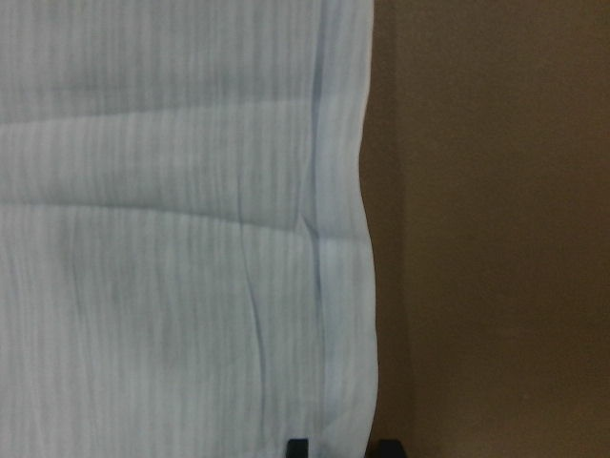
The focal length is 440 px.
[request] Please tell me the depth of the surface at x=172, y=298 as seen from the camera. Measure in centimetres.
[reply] 15.2 cm
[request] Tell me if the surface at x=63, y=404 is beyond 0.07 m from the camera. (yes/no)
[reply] yes
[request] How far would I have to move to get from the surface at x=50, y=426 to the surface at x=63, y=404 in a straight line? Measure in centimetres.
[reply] 1.0 cm
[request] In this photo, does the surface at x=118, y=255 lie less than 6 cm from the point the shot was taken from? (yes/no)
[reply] no
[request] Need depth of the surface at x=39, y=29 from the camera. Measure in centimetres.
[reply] 14.4 cm
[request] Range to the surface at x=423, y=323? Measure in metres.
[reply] 0.152 m
